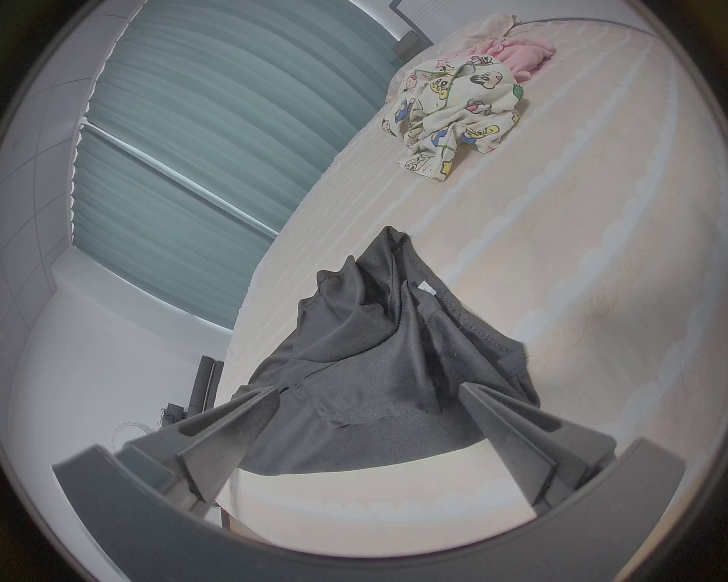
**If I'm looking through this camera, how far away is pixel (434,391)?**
111 mm.

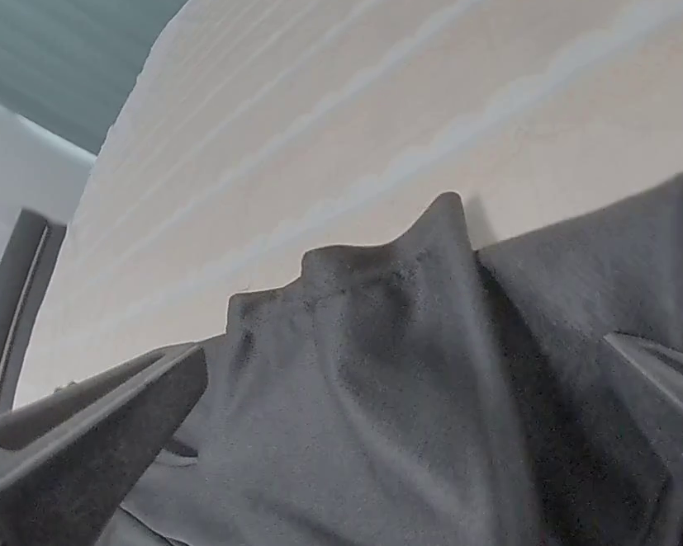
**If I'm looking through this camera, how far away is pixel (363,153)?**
204 mm.

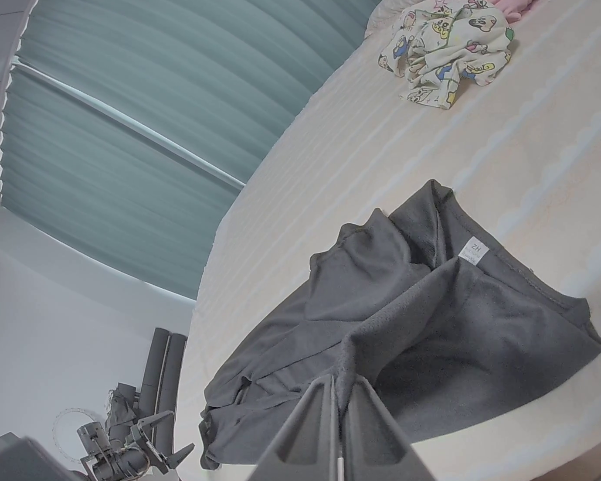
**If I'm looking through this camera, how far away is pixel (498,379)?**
95 mm.

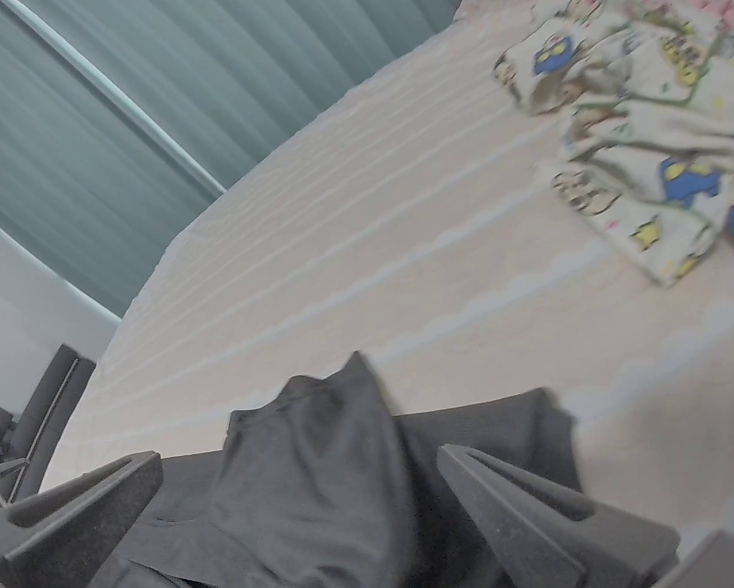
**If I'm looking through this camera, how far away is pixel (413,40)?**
1108 mm.

